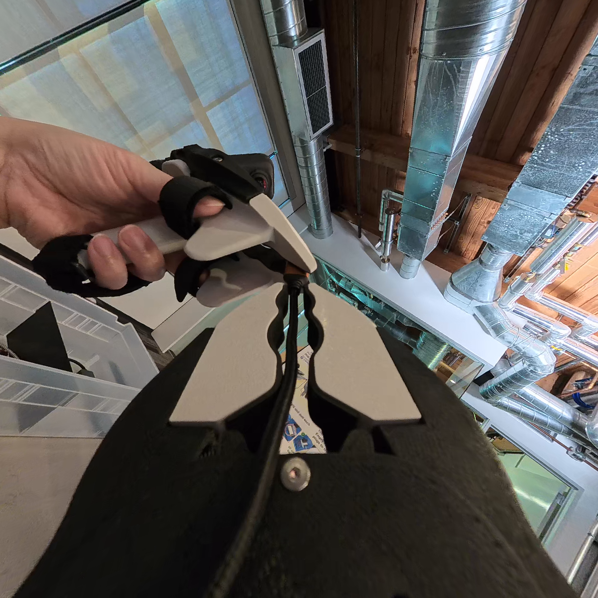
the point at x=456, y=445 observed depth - 0.06m
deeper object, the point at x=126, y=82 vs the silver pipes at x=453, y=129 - the point at x=126, y=82
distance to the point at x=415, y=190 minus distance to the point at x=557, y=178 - 0.65m
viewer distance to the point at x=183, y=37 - 2.12m
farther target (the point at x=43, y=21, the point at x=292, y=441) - the point at x=43, y=21
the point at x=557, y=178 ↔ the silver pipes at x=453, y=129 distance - 0.65m
